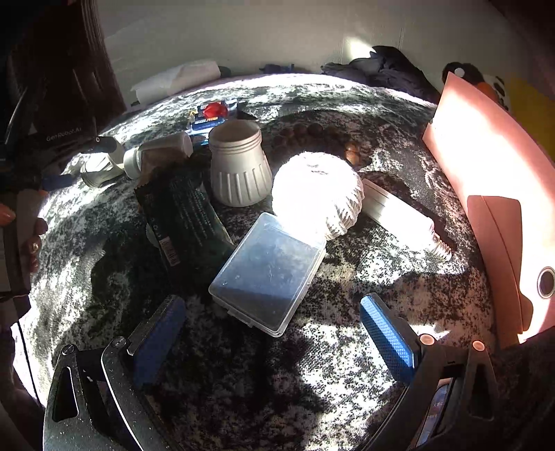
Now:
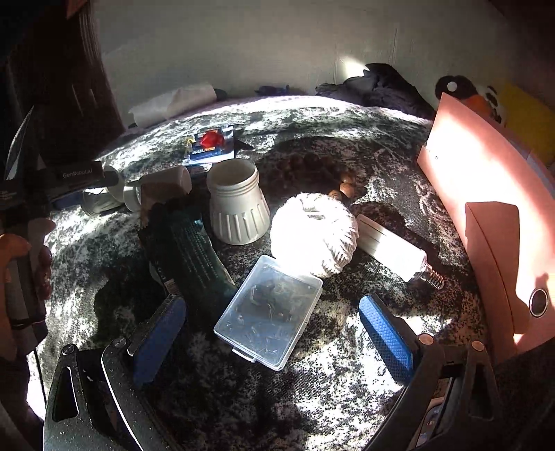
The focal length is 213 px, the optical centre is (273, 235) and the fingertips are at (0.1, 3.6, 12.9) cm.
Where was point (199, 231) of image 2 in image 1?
[198, 187]
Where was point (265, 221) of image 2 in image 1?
[267, 183]
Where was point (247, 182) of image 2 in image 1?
[249, 140]
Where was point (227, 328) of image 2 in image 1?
[223, 287]
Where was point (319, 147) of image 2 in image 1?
[324, 119]
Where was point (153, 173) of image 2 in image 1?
[154, 140]
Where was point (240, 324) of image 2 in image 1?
[237, 285]
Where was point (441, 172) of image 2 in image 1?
[446, 151]
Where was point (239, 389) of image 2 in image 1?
[234, 357]
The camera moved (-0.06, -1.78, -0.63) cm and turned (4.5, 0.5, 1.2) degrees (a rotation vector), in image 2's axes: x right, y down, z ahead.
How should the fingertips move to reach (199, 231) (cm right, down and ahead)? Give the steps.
Same point in image 1: (198, 187)
Lens distortion: too large to triangulate
Depth by eye ≈ 14.7 cm
Right of the camera ≈ -5.3 cm
Down from the camera ≈ -0.3 cm
Offset = (right, down, depth) − fingertips = (-5.3, -0.3, 14.7) − (0.1, 3.6, 12.9) = (-5.4, -3.9, 1.8) cm
Between the fingers? no
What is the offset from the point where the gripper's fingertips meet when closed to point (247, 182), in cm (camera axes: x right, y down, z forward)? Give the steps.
Same point in image 1: (249, 140)
Lens distortion: too large to triangulate
Depth by eye ≈ 15.4 cm
Right of the camera = (x − centre x) × depth / focal length = (247 − 273) × 15.4 / 213 = -1.9 cm
Down from the camera = (y − centre y) × depth / focal length = (182 − 235) × 15.4 / 213 = -3.8 cm
Offset = (right, down, depth) − fingertips = (-1.9, -3.8, 15.4) − (0.1, 3.6, 12.9) = (-2.0, -7.4, 2.5) cm
Between the fingers? no
